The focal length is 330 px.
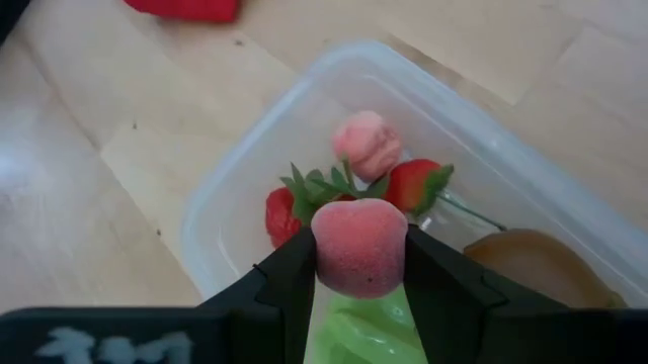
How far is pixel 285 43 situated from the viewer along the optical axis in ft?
0.68

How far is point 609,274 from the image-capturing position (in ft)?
0.43

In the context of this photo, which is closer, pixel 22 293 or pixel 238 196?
pixel 238 196

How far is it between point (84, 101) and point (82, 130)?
0.03m

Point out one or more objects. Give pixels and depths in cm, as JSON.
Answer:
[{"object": "tupperware", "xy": [234, 192], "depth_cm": 20.1}, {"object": "pink fruit", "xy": [359, 246], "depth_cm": 9.2}]

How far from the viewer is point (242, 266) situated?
0.19 m

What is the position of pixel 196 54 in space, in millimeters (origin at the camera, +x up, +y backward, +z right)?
(93, -233, -91)

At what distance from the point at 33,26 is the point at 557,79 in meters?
0.44

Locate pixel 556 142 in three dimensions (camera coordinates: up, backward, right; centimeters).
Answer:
(1.9, -14.4, 10.3)

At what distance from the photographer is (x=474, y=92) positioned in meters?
0.16

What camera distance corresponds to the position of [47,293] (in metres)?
0.25

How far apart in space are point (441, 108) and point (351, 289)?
0.11m

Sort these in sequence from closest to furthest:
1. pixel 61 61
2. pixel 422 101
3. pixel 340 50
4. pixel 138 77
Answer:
pixel 422 101 → pixel 340 50 → pixel 138 77 → pixel 61 61

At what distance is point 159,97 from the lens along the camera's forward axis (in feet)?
0.79

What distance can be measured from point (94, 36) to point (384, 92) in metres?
0.27

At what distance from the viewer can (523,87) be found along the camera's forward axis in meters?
0.15

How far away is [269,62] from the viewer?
8.20 inches

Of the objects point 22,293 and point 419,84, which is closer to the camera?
point 419,84
